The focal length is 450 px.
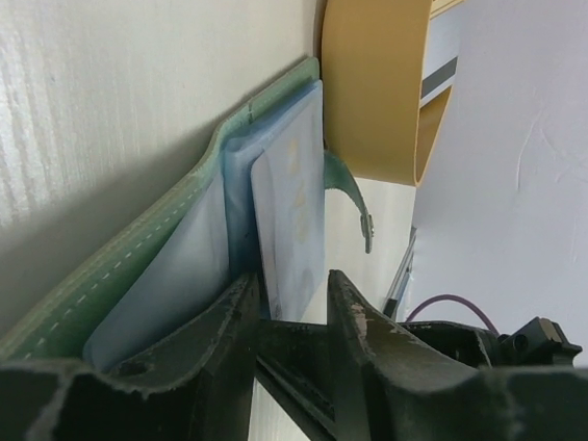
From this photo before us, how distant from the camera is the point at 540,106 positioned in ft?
1.954

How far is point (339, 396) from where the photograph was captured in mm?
110

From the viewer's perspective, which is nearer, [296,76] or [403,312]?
[296,76]

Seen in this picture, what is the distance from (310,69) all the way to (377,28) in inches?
1.15

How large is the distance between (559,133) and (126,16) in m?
0.645

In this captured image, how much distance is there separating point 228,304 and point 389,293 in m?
0.453

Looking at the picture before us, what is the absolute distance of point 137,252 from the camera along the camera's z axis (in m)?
0.093

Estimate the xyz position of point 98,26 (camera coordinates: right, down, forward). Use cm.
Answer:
(-3.6, -3.5, 8.2)

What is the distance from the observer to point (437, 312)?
2.493ft

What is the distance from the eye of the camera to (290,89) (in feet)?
0.532

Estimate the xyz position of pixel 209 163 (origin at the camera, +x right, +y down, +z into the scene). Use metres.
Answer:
(-0.021, -0.014, 0.114)

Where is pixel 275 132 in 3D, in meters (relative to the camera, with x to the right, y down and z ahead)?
(-0.006, -0.027, 0.136)

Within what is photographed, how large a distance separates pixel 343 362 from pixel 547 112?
2.031ft

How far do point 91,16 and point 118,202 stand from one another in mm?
36

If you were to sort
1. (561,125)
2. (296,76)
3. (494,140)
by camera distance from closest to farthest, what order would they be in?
(296,76)
(561,125)
(494,140)

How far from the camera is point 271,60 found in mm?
149

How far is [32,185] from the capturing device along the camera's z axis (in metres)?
0.075

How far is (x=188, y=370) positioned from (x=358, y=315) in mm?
43

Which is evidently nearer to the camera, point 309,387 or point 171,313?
point 171,313

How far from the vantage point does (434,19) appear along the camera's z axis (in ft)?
0.796

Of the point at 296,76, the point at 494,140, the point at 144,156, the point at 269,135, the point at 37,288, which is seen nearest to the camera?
the point at 37,288

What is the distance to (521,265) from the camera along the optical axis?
2.226 ft

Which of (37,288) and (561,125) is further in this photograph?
(561,125)
